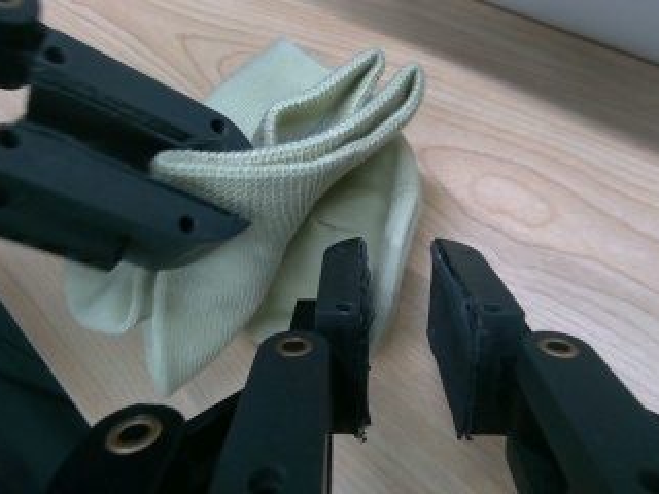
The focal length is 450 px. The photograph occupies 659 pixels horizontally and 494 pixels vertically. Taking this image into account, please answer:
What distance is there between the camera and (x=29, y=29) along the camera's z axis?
74 millimetres

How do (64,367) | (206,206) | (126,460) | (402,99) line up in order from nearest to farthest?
(126,460)
(206,206)
(402,99)
(64,367)

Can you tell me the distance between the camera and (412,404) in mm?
114

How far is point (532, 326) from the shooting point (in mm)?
111

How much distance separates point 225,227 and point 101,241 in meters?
0.019

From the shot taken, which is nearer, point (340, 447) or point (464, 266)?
point (464, 266)

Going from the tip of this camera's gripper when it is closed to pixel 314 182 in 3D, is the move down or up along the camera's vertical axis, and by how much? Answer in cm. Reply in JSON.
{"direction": "up", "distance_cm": 1.8}

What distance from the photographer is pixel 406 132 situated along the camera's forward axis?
0.474 ft

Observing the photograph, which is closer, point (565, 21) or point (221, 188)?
point (221, 188)

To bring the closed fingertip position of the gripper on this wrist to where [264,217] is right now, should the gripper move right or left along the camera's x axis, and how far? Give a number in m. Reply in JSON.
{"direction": "left", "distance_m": 0.028}

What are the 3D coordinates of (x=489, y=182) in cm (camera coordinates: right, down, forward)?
(4.7, -1.9, 12.9)

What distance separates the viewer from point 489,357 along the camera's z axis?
64 mm

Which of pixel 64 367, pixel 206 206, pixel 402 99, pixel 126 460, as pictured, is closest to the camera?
pixel 126 460

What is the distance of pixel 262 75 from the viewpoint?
0.147 metres

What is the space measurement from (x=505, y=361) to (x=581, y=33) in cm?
11.8

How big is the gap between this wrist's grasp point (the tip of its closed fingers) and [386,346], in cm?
2.2

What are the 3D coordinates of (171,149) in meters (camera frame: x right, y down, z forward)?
(-0.025, -0.016, 0.075)

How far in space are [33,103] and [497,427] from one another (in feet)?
0.290

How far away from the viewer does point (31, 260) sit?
0.181 m

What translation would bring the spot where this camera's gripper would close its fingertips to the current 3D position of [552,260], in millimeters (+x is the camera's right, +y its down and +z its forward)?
(43, -3, 4)

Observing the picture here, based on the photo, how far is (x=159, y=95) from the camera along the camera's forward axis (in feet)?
0.241

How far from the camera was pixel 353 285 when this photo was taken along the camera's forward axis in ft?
0.250

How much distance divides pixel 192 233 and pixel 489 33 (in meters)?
0.129

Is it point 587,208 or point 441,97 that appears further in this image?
point 441,97

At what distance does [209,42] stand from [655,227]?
18.0cm

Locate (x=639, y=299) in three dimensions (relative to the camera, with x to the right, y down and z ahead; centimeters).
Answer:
(7.6, 1.3, 10.5)

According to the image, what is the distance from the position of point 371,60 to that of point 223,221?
53 mm
